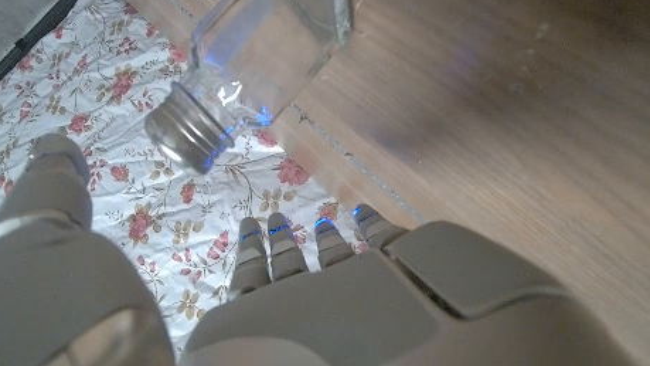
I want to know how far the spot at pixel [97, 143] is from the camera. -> 0.639 meters
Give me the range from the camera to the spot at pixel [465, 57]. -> 0.123 meters
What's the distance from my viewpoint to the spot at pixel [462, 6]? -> 0.109 meters
